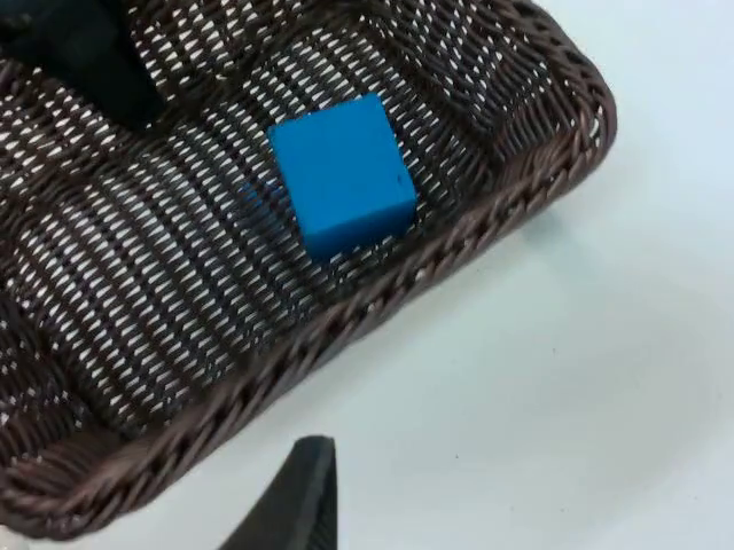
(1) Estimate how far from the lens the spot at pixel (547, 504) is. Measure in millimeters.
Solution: 413 mm
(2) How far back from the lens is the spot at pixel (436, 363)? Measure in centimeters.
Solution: 45.0 cm
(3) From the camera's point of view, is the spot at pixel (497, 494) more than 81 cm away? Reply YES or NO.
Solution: NO
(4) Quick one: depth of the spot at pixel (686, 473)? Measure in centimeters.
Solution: 41.7 cm
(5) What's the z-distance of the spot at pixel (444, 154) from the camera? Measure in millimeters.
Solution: 481 mm
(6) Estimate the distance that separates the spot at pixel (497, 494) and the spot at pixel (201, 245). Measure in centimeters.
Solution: 25.0 cm
